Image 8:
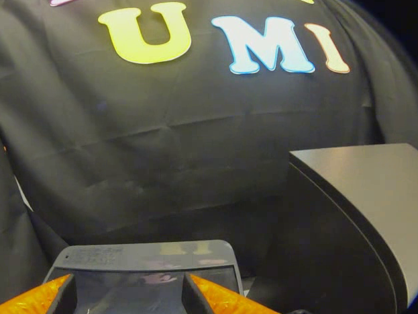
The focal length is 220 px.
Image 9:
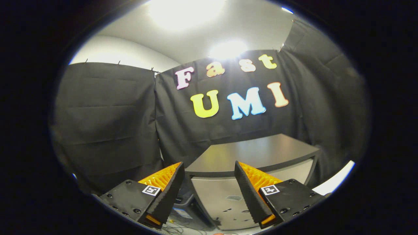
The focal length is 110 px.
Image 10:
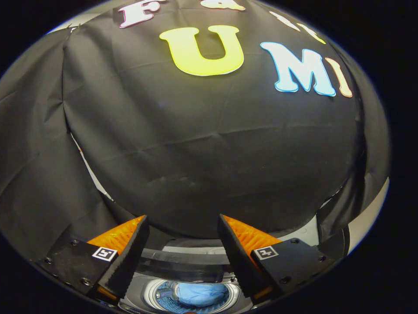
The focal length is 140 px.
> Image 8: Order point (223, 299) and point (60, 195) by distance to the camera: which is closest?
point (223, 299)
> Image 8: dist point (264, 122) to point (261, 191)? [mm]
316 millimetres
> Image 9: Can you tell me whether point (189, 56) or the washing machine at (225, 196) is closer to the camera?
the washing machine at (225, 196)
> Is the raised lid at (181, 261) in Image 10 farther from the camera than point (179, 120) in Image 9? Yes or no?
no
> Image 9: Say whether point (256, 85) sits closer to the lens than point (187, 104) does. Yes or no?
yes
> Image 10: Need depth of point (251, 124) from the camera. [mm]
557 millimetres
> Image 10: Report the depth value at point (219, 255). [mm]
285 millimetres
